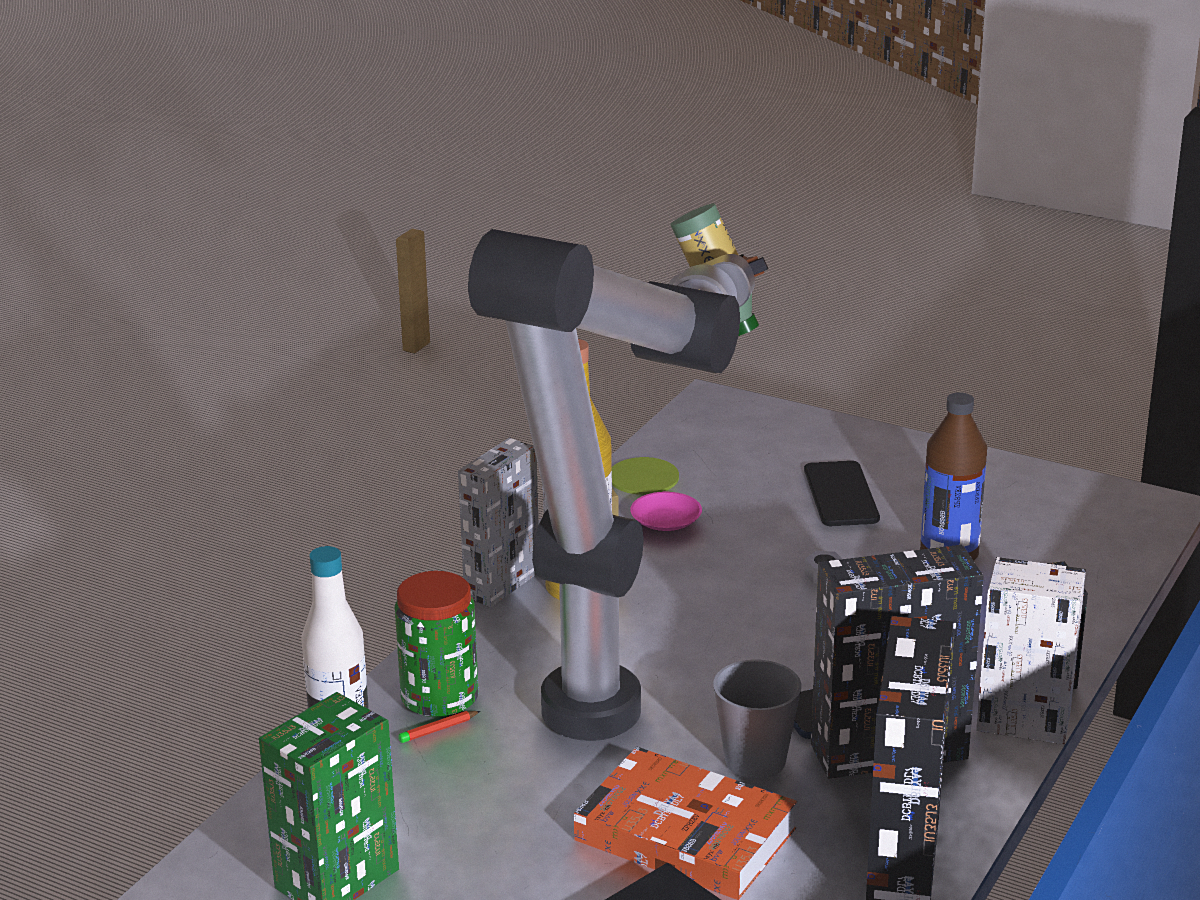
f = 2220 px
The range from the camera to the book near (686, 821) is 2.08 m.
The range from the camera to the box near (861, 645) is 2.11 m.
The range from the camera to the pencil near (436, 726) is 2.26 m.
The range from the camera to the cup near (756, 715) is 2.13 m.
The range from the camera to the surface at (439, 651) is 2.24 m.
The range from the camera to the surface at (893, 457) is 2.75 m.
